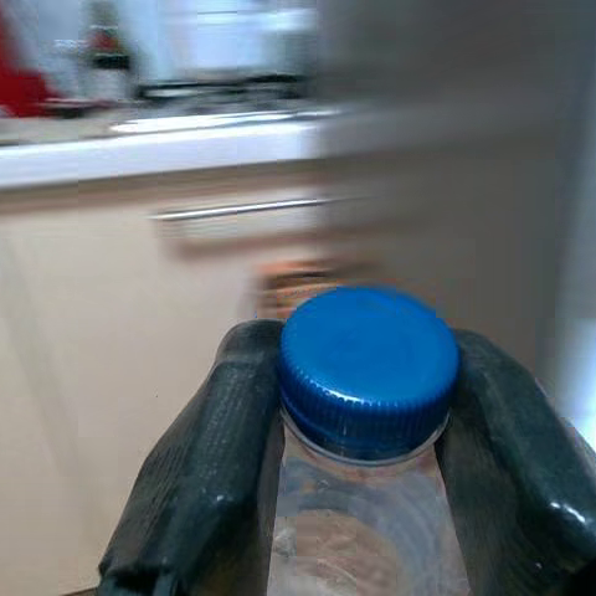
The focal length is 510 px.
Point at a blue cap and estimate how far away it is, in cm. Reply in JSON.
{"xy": [368, 371], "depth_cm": 7.5}
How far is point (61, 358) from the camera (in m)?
0.65
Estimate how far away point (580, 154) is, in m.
0.19
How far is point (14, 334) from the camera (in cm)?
62.1
